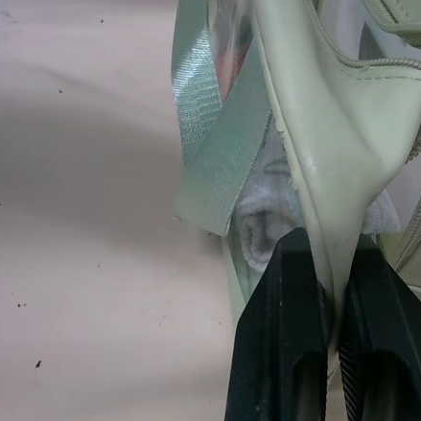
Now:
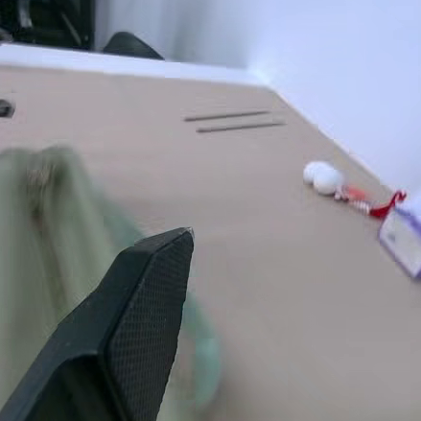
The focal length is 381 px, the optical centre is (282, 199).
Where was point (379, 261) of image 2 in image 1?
out of view
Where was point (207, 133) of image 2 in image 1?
out of view
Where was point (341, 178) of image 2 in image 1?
out of view
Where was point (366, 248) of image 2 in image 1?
out of view
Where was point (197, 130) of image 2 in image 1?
out of view
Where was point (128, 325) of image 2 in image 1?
on the gripper
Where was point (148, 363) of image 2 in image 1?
on the gripper
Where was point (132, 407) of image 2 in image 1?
on the gripper
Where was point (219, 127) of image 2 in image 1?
out of view
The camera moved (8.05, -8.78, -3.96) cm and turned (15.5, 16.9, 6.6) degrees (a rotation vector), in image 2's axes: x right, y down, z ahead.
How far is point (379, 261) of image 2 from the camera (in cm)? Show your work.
Match in image 1: out of view, so can't triangulate
Estimated depth ≈ 52.0 cm
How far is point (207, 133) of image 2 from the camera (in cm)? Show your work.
Match in image 1: out of view, so can't triangulate
Estimated depth ≈ 65.6 cm
